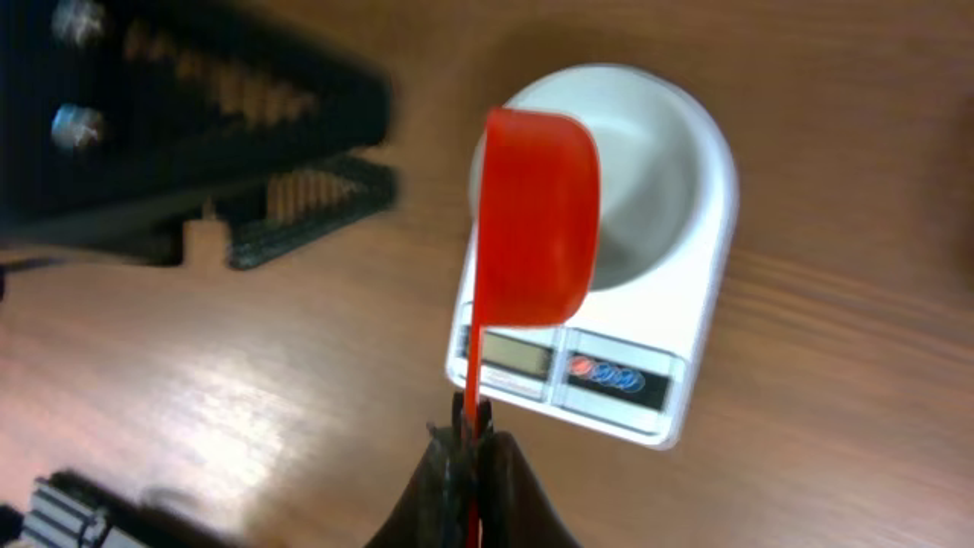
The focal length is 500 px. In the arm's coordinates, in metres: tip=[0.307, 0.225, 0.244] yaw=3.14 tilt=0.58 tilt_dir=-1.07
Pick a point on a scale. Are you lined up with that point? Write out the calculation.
Scale: at (600, 372)
Where the gripper would land: (594, 351)
Offset right in the image ≈ 0.004 m
Offset up in the image ≈ -0.013 m
Image right, in the arm's axes = (cos(yaw), sin(yaw)) = (cos(3.14), sin(3.14)) = (-1.000, 0.002)
Image up, in the arm's axes = (-sin(yaw), cos(yaw)) = (-0.002, -1.000)
Move = offset right × image right + offset up × image up = 0.004 × (-1.000, 0.002) + (-0.013) × (-0.002, -1.000) = (-0.004, 0.013) m
Target = tip + move = (0.307, 0.225) + (-0.004, 0.013) = (0.303, 0.238) m
Distance to move = √((-0.004)² + 0.013²) = 0.014 m
Lined up (within 0.02 m)? 0.014 < 0.02, so yes
